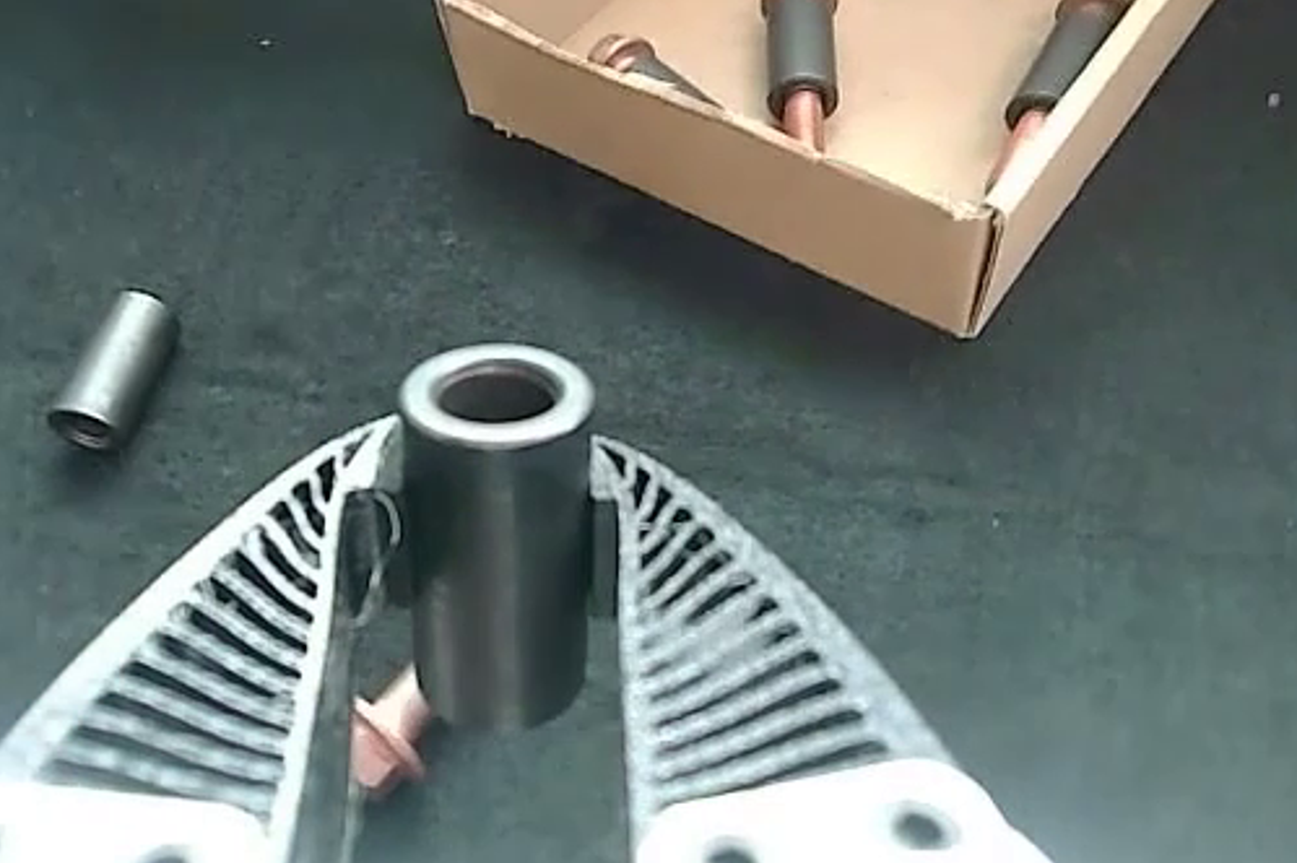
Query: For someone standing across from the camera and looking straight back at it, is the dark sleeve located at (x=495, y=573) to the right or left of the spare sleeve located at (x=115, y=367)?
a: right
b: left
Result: b
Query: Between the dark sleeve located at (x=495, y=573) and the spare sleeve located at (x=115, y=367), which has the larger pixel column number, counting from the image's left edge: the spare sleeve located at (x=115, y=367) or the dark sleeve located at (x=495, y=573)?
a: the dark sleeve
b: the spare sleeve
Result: a
